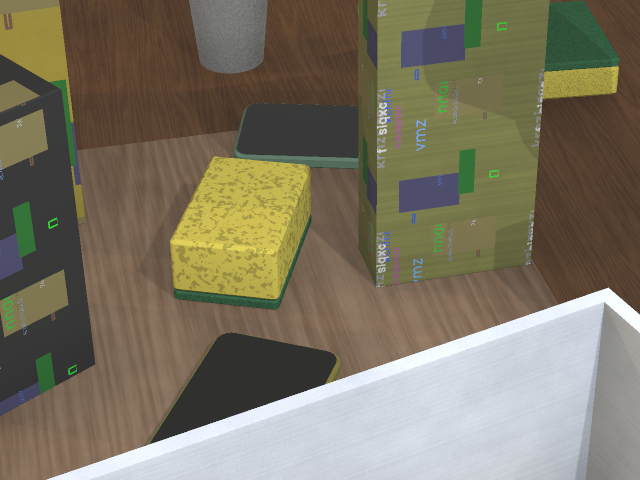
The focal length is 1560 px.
The range from the camera to the sponge located at [242, 233] is 34.0 inches.
The distance from the sponge located at [242, 233] to point [438, 43] is 6.0 inches.
In the comparison between point [438, 43] and point [374, 415], the closer to the camera is point [374, 415].
Going straight from point [556, 9] to point [18, 264] covers 20.1 inches.
From the camera's viewpoint, the farther of point [556, 9] and point [18, 264] is point [556, 9].
